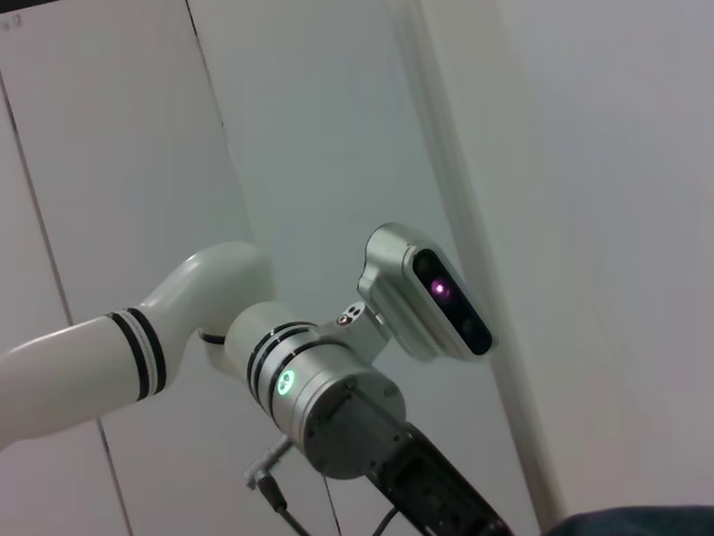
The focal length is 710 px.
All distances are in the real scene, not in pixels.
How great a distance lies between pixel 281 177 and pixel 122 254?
0.292 m

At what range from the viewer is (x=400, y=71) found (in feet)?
3.915

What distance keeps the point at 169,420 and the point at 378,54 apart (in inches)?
26.82

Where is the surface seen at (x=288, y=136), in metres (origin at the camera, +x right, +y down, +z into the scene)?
(-0.114, -0.220, 1.198)

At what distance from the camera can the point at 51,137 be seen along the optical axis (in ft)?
3.938

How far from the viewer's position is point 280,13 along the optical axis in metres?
1.201

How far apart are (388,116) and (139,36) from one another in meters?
0.439

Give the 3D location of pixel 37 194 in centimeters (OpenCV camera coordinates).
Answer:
(-52.9, -12.2, 120.2)

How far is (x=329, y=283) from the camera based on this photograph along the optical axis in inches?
46.94

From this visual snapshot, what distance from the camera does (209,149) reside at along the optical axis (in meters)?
1.201

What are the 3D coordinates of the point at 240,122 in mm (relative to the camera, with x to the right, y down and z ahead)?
(-195, -244, 1203)

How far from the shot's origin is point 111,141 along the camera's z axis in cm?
120.3

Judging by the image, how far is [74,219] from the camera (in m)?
1.198

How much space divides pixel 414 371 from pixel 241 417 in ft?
0.936

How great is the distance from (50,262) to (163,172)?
0.782 ft

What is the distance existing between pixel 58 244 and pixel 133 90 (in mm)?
286

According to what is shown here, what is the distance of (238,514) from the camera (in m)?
1.116

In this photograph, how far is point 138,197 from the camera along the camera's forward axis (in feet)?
3.934
